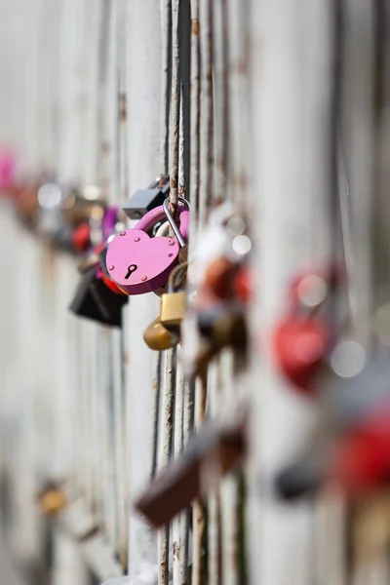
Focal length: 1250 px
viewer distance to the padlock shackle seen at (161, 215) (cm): 103.2
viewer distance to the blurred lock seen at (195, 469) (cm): 78.0
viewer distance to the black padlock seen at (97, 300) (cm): 123.7
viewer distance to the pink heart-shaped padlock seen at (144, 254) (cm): 99.0
